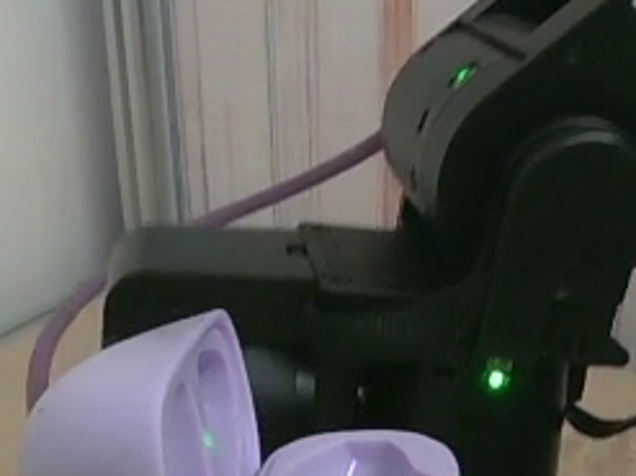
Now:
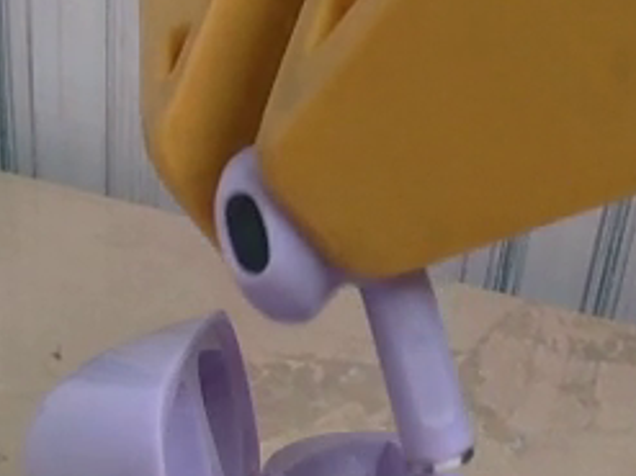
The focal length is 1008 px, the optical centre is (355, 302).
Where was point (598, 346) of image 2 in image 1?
out of view
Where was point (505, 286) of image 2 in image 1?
out of view
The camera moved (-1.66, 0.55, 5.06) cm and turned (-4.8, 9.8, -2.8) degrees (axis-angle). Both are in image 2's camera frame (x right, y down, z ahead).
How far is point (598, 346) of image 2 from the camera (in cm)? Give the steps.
Same point in image 1: out of view, so can't triangulate
Depth ≈ 64.8 cm
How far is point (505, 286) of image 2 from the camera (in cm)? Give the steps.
Same point in image 1: out of view, so can't triangulate
Depth ≈ 77.2 cm
